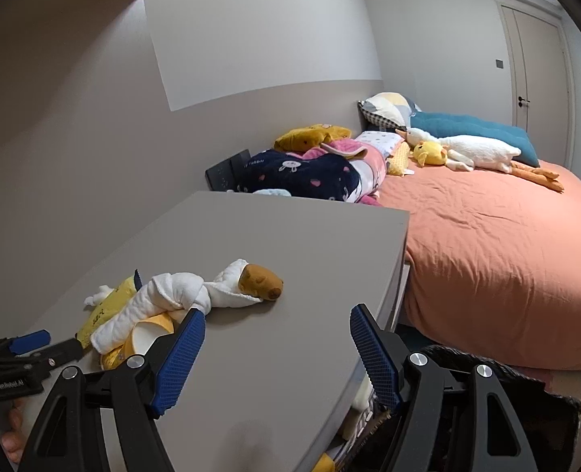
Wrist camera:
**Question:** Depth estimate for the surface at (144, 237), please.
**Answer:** 44.8 centimetres

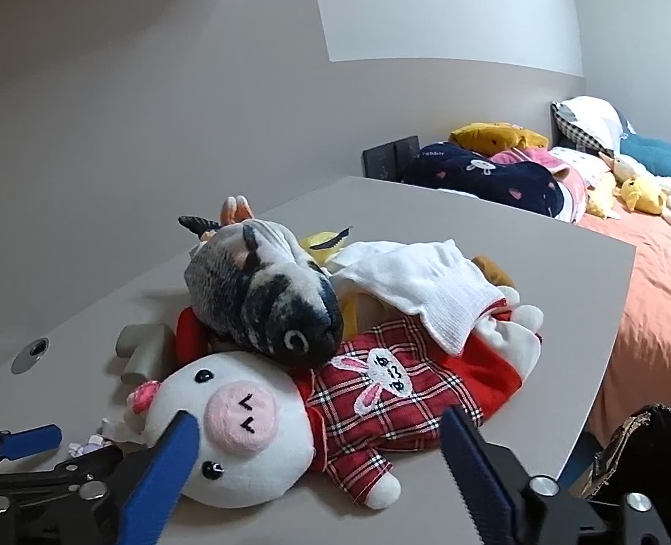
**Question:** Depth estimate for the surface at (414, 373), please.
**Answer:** 20.2 centimetres

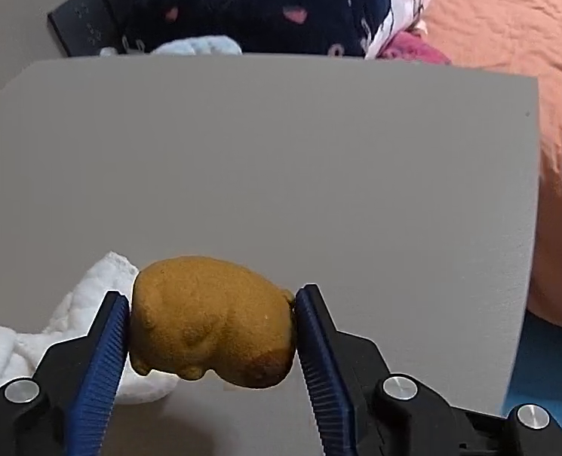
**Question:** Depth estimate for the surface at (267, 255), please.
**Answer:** 20.4 centimetres

